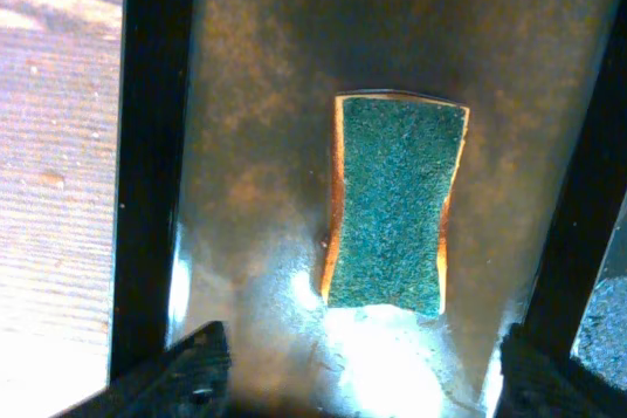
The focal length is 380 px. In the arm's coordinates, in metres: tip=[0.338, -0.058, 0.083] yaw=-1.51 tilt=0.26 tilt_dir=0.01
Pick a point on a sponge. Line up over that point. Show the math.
Sponge: at (400, 130)
Going straight down, the gripper lands at: (361, 261)
Error right in the picture ~ 0.014 m
Error up in the picture ~ 0.052 m
Picture right, in the arm's axes = (cos(yaw), sin(yaw)) = (cos(-1.51), sin(-1.51)) = (0.061, -0.998)
Picture up, in the arm's axes = (-sin(yaw), cos(yaw)) = (0.998, 0.061)
Move = error right * picture right + error up * picture up = 0.014 * (0.061, -0.998) + 0.052 * (0.998, 0.061) = (0.053, -0.011) m
New position = tip + move = (0.338, -0.058) + (0.053, -0.011) = (0.391, -0.069) m
Distance to move = sqrt(0.053**2 + (-0.011)**2) = 0.054 m
Lined up to begin with (within 0.02 m)? 0.054 >= 0.02, so no
